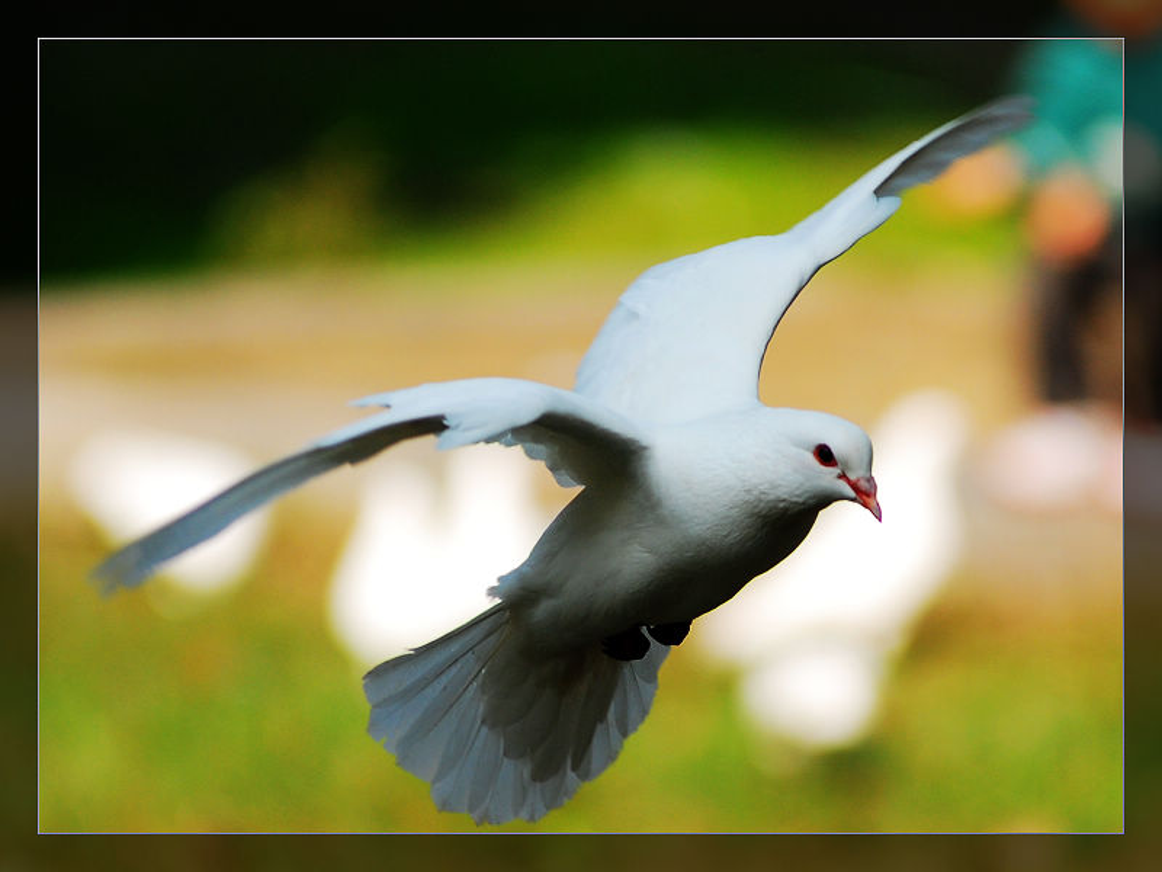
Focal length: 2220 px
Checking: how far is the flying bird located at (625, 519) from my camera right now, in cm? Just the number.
98.6
